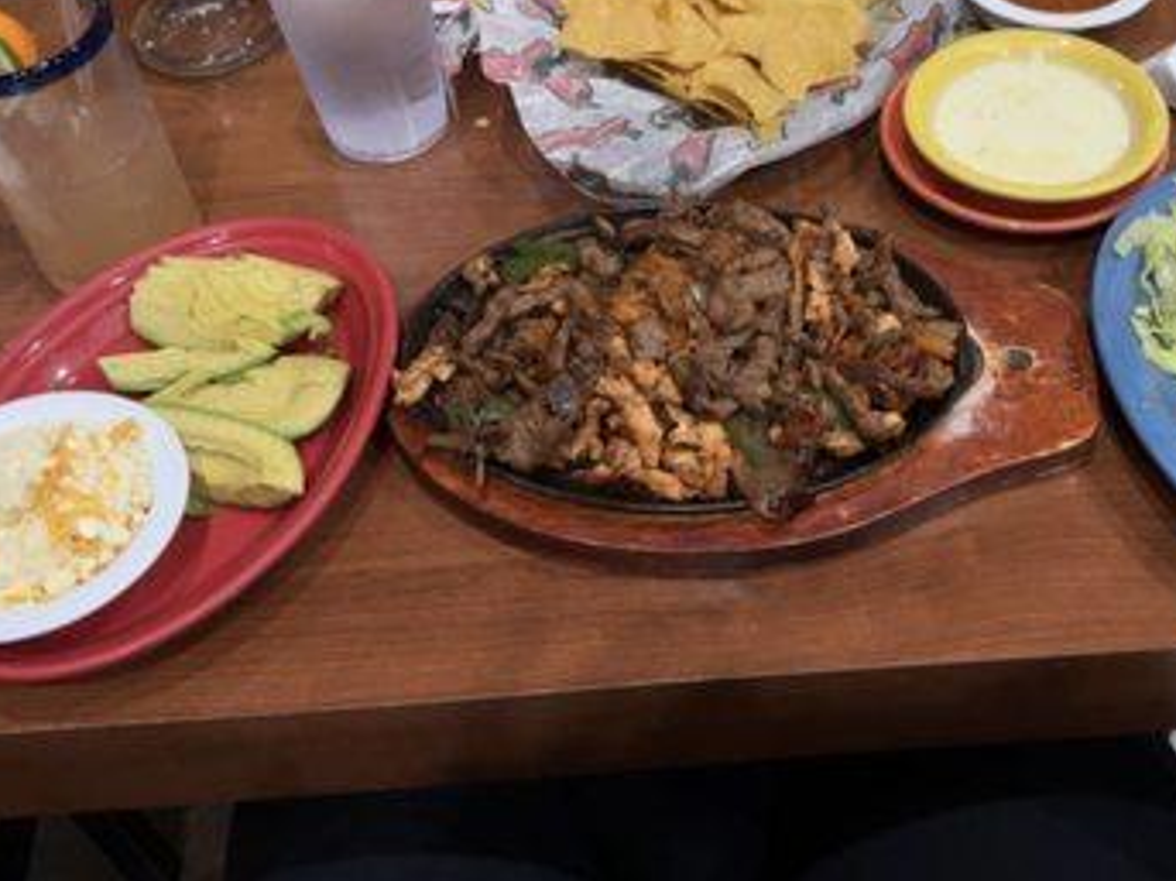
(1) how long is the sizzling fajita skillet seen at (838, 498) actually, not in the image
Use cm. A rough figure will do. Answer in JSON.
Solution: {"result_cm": 29}
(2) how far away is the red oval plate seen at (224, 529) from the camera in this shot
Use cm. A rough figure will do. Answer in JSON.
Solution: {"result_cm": 69}
